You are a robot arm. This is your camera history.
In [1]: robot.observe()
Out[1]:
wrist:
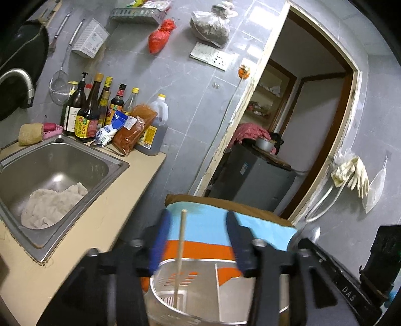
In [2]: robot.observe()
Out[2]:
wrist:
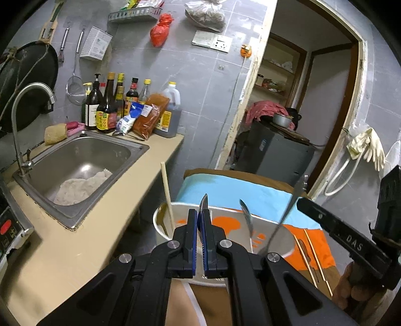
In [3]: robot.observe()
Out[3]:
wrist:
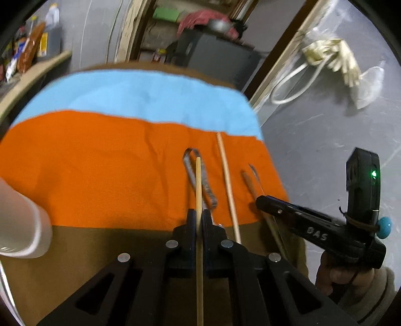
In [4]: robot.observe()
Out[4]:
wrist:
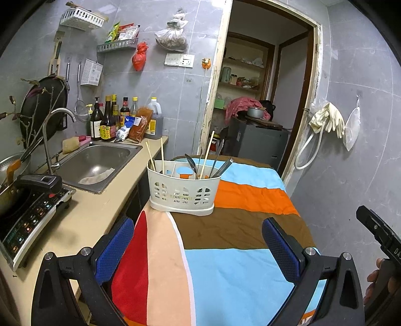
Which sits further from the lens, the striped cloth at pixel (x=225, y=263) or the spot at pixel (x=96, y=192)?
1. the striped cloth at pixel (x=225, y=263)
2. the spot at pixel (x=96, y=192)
2. the spot at pixel (x=96, y=192)
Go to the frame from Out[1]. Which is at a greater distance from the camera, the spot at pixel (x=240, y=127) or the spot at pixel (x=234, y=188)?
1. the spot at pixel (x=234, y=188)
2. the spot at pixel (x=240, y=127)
2. the spot at pixel (x=240, y=127)
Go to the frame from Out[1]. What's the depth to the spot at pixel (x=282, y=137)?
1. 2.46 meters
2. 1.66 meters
2. 1.66 meters
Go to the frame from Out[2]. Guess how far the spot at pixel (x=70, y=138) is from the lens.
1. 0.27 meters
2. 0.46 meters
2. 0.46 meters
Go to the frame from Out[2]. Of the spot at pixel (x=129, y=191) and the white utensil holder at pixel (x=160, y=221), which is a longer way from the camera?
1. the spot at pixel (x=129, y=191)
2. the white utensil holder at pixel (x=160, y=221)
1. the spot at pixel (x=129, y=191)
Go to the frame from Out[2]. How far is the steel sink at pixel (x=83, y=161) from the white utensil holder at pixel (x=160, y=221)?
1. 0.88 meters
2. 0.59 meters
2. 0.59 meters
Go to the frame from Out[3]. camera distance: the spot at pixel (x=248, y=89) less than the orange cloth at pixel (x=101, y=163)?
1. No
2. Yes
1. No
